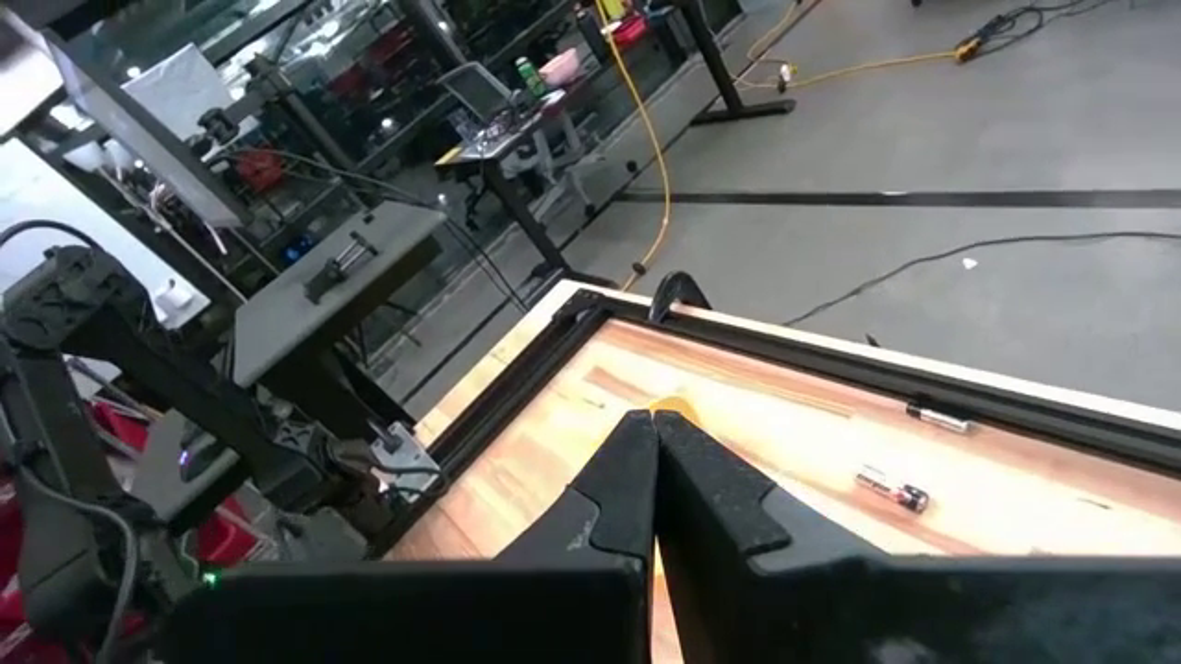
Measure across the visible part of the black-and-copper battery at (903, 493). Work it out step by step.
Physical span ≈ 5.0 cm
Edges: (860, 472), (928, 506)
Apparent span = √((928 - 860)² + (506 - 472)²) = 76 px
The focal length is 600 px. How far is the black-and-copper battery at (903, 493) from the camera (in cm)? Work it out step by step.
Distance = focal length × physical span / apparent span = 600 × 5.0 / 76 = 39.5 cm
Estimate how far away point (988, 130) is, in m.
2.157
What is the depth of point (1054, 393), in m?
0.390
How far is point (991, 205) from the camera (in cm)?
187.7
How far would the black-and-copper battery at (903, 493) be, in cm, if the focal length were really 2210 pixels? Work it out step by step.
Distance = focal length × physical span / apparent span = 2210 × 5.0 / 76 = 145.4 cm
